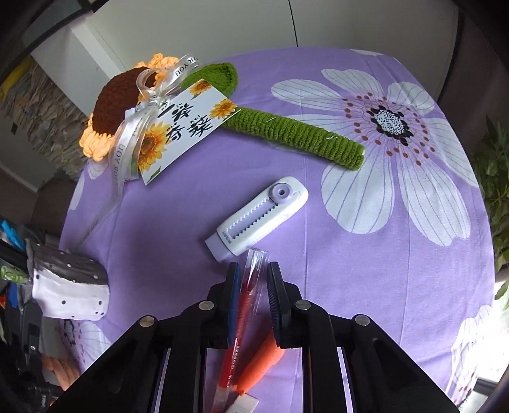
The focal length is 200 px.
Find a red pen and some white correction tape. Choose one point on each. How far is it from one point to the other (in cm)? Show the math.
Red pen: at (248, 302), depth ≈ 11.7 cm
White correction tape: at (261, 216), depth ≈ 13.0 cm
Gap in the image plane ≈ 5.5 cm
Depth gap = 13.0 - 11.7 = 1.3 cm
Straight-line distance = √(gap in the image plane² + depth gap²) = √(5.5² + 1.3²) = 5.7 cm
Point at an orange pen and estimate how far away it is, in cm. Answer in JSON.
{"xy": [261, 362], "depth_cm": 9.8}
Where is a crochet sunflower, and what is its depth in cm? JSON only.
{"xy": [115, 105], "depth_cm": 18.3}
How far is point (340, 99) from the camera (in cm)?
17.0
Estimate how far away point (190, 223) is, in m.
0.157
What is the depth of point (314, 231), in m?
0.132
